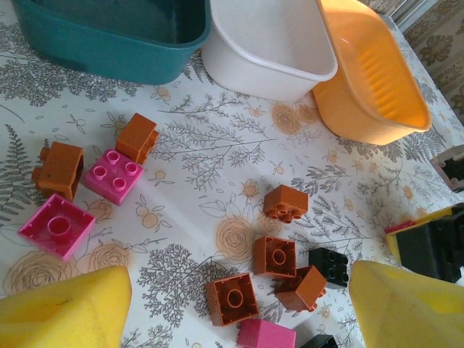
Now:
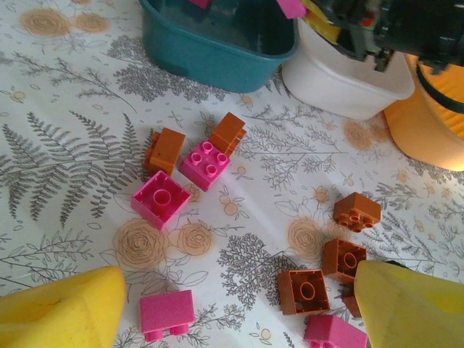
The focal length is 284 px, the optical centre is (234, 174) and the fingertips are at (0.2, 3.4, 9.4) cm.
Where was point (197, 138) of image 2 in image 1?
[105, 144]
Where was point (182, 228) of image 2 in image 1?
[93, 252]
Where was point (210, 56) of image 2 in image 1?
[109, 49]
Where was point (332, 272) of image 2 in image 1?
[261, 273]
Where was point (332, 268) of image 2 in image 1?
[261, 268]
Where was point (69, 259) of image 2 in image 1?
out of view
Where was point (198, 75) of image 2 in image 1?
[99, 70]
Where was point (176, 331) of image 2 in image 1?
out of view
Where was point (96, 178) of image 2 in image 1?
out of view
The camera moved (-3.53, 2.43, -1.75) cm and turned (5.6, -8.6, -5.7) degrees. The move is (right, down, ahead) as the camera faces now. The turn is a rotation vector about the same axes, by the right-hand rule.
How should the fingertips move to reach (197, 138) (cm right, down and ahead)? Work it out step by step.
Same point in image 1: (105, 144)
Lens distortion: small
With the camera's turn undone = (105, 144) rotated by (-5.6, 8.6, 5.7) degrees = (156, 163)
Shift in x = 156 - 197 = -41 px
Pixels from centre = 156 - 234 = -78 px
Depth = (focal length * move right - pixels from centre * move ahead) / shift = (284 * (-3.53) - (-78) * (-1.75)) / (-41) = (-1002.52 - 136.5) / (-41) = -1139.02 / (-41) = 27.8 cm
Right of the camera = (x - centre x) * depth / focal length = (197 - 234) * 27.8 / 284 = -3.6 cm
Down from the camera = (y - centre y) * depth / focal length = (138 - 174) * 27.8 / 284 = -3.5 cm
From the fingertips = (right, down, depth) - fingertips = (-3.6, -3.5, 27.8) - (0.2, 3.4, 9.4) = (-3.8, -6.9, 18.4) cm
Between the fingers? no
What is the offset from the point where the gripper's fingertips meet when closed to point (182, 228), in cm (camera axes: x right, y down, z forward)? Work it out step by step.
Same point in image 1: (93, 252)
Lens distortion: small
With the camera's turn undone = (93, 252) rotated by (-5.6, 8.6, 5.7) degrees = (132, 265)
Shift in x = 132 - 182 = -50 px
Pixels from centre = 132 - 234 = -102 px
Depth = (focal length * move right - pixels from centre * move ahead) / shift = (284 * (-3.53) - (-102) * (-1.75)) / (-50) = (-1002.52 - 178.5) / (-50) = -1181.02 / (-50) = 23.6 cm
Right of the camera = (x - centre x) * depth / focal length = (182 - 234) * 23.6 / 284 = -4.3 cm
Down from the camera = (y - centre y) * depth / focal length = (228 - 174) * 23.6 / 284 = 4.5 cm
From the fingertips = (right, down, depth) - fingertips = (-4.3, 4.5, 23.6) - (0.2, 3.4, 9.4) = (-4.5, 1.1, 14.2) cm
Between the fingers? no
